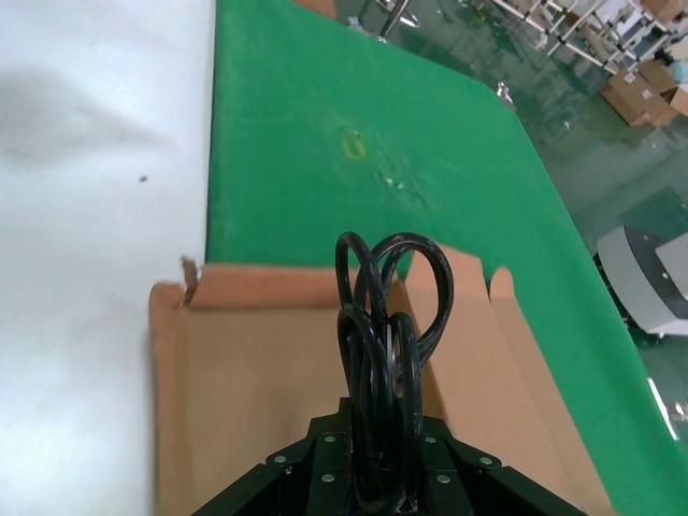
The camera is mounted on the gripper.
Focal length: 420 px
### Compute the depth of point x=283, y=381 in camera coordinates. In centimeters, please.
33.2 centimeters.

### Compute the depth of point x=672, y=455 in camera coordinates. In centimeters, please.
50.3 centimeters.

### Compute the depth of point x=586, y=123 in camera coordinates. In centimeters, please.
359.8 centimeters.

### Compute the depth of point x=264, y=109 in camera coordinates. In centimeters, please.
49.9 centimeters.

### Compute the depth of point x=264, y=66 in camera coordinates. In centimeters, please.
54.3 centimeters.

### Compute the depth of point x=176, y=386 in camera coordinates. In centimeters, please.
28.2 centimeters.

